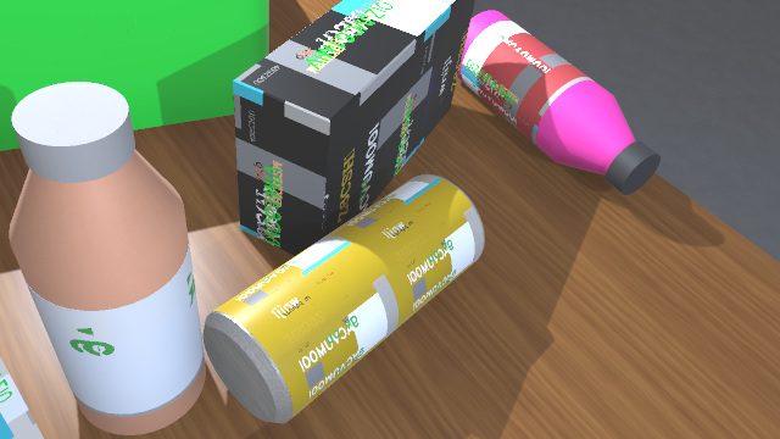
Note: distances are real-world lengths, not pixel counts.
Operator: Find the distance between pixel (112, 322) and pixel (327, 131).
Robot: 114 mm
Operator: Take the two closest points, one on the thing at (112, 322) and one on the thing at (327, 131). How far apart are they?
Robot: 67 mm
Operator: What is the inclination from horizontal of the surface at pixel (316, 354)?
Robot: 53°
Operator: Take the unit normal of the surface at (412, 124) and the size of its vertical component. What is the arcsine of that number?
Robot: 0°
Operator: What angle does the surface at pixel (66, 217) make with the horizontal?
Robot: 64°
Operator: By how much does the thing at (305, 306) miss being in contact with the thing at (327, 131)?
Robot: 7 mm
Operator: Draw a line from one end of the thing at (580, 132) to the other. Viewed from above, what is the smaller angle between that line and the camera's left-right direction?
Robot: 56°
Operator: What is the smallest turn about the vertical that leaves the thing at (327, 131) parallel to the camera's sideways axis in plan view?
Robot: 63°
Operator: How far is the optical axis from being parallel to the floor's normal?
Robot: 45°
